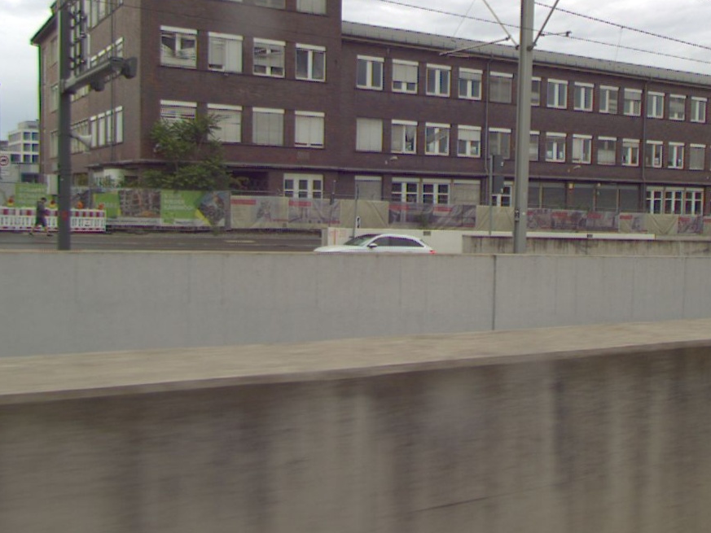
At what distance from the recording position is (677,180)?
66.0 meters

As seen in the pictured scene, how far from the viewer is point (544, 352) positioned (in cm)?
1468

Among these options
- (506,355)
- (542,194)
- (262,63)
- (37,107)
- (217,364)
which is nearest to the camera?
(217,364)

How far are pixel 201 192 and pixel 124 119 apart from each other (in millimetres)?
7371

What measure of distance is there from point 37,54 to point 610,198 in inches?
2065

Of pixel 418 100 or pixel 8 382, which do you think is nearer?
pixel 8 382

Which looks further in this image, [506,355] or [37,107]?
[37,107]

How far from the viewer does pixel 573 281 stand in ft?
48.9

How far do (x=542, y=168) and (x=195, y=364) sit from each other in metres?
50.4

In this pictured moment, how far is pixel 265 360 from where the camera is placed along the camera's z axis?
12036 mm

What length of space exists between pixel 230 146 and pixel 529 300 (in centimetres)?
3359

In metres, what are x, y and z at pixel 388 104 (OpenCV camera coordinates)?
(2.18, -10.13, 51.74)

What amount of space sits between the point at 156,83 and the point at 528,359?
33909mm

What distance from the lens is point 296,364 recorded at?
1227 cm

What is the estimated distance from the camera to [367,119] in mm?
51155

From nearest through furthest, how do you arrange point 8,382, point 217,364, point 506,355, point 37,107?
point 8,382, point 217,364, point 506,355, point 37,107

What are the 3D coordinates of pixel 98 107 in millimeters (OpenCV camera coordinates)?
(-16262, -9710, 51055)

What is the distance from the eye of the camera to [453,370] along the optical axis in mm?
13704

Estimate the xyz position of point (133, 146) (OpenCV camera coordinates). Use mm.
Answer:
(-12021, -6275, 43805)

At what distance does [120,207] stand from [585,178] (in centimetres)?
3599

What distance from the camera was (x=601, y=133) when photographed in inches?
2420

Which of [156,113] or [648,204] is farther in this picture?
[648,204]

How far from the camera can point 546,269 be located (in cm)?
1459
